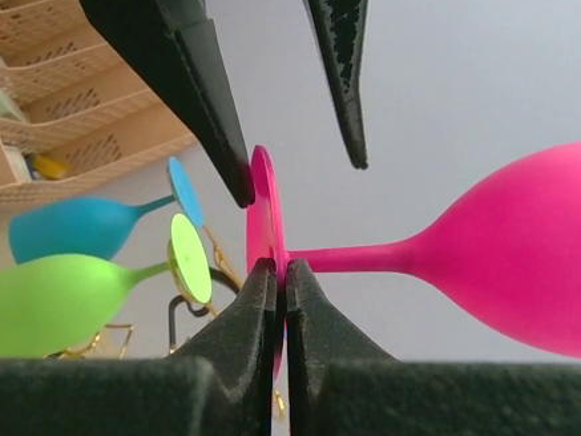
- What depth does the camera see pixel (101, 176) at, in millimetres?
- 774 mm
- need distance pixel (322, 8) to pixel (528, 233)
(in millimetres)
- 92 mm
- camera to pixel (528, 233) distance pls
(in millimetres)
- 160 mm
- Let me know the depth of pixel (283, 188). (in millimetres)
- 839 mm
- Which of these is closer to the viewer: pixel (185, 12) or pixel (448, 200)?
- Pixel (185, 12)
